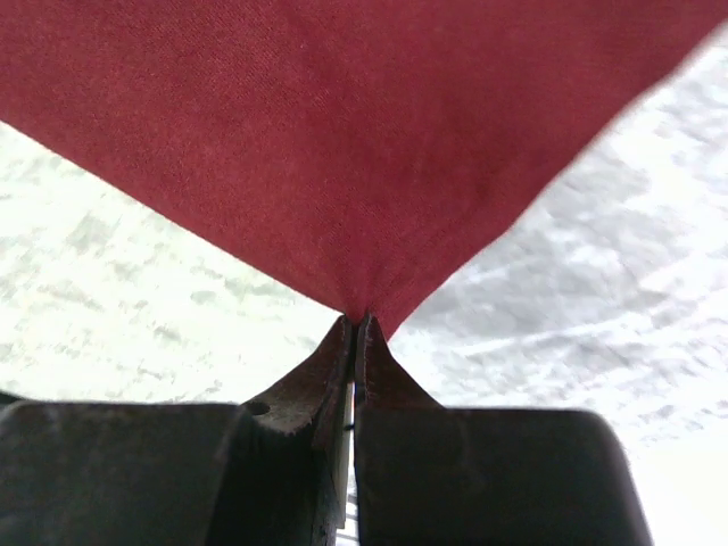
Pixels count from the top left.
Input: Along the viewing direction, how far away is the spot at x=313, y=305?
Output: It's about 7.1 inches away.
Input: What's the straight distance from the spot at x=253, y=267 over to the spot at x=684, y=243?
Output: About 6.7 inches, straight-line.
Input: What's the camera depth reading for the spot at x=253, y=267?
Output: The depth is 6.4 inches.
